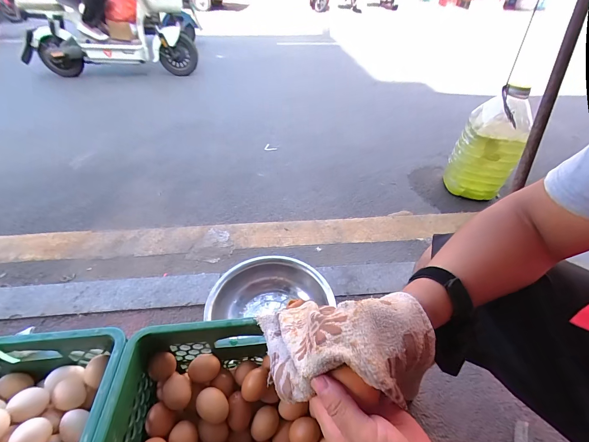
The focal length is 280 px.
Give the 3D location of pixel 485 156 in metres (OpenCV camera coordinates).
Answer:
(0.770, -0.258, 1.140)

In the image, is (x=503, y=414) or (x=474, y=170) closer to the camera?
(x=503, y=414)

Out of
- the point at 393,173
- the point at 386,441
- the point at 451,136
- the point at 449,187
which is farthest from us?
the point at 451,136

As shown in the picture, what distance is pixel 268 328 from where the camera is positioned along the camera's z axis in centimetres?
42.7

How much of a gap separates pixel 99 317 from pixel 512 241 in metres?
0.984

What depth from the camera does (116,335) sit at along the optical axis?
1.392ft

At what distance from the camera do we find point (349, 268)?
968 mm

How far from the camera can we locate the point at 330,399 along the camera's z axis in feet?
0.721

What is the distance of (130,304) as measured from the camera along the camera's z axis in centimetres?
84.2

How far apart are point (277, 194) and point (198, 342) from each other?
2.927 ft

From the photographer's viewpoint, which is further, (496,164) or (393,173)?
(393,173)

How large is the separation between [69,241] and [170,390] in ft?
3.120

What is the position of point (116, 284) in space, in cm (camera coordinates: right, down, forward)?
(-56.0, 20.0, 89.1)

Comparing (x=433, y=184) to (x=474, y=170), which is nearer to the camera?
(x=474, y=170)

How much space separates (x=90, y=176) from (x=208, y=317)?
115.5 cm

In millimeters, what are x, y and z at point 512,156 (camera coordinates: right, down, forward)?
(868, -259, 1127)

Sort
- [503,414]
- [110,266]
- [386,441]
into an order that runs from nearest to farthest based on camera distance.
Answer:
[386,441], [503,414], [110,266]

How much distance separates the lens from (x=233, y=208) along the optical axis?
4.041 ft

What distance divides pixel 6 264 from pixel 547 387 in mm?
1478

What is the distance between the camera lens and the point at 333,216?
3.964 feet

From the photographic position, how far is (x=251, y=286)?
33.11 inches

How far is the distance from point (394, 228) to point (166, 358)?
944 mm

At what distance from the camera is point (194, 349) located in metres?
0.468
